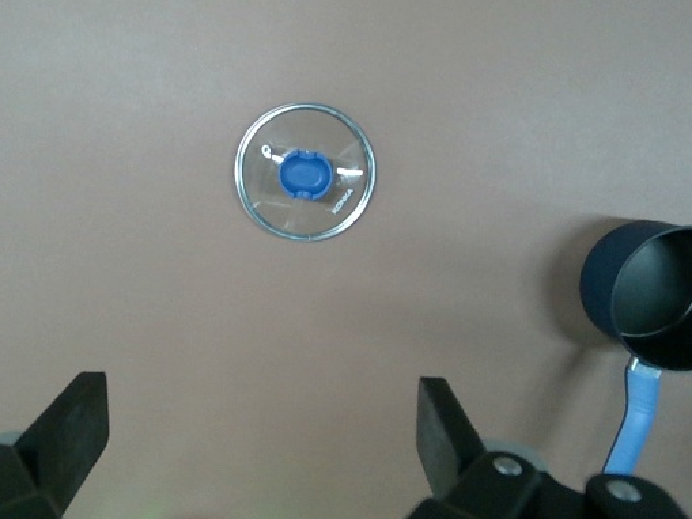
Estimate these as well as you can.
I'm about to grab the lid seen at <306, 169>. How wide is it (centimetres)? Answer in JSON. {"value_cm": 17.2}
